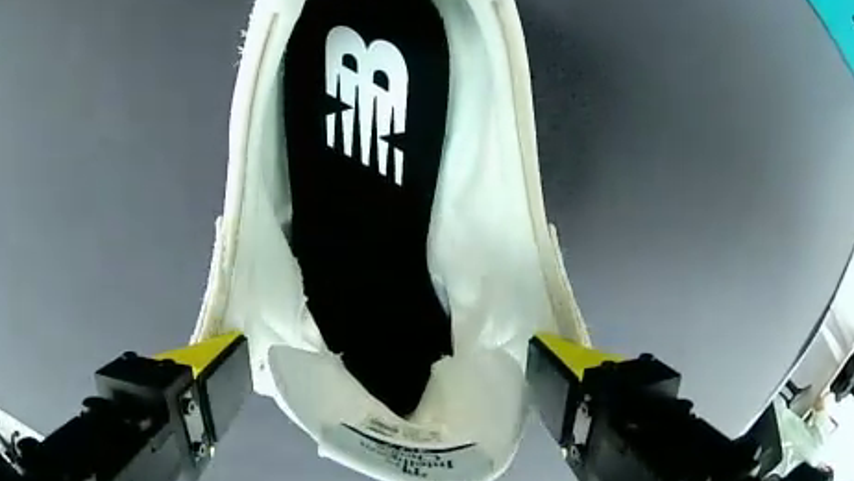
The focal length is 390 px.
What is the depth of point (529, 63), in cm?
17.2
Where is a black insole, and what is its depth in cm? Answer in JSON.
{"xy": [363, 169], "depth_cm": 14.5}
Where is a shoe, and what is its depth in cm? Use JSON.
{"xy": [512, 241], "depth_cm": 11.1}
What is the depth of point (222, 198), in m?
0.188
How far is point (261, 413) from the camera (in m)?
0.253
